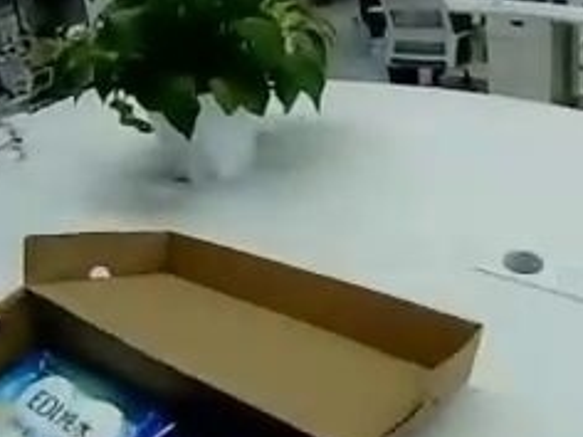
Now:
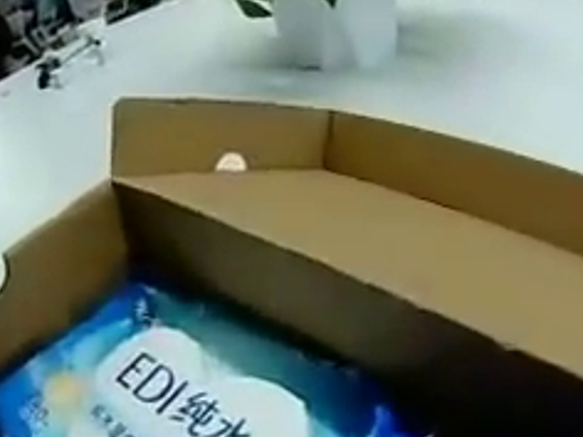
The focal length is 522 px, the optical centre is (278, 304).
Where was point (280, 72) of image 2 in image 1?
[160, 182]
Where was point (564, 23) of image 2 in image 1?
[412, 122]
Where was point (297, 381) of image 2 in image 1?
[120, 402]
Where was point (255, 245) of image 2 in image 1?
[95, 329]
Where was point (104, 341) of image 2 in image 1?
[21, 384]
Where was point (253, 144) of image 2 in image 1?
[114, 259]
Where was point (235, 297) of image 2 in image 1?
[90, 357]
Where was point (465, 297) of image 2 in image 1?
[187, 354]
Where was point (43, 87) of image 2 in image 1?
out of view
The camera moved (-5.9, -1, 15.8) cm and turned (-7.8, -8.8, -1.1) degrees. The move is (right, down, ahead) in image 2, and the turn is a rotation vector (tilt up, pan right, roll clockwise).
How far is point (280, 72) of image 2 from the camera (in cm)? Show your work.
Match in image 1: (160, 182)
Lens distortion: too large to triangulate
Estimated depth: about 57.4 cm
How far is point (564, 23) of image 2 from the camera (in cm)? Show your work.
Match in image 1: (412, 122)
Lens distortion: too large to triangulate
Estimated depth: about 55.7 cm
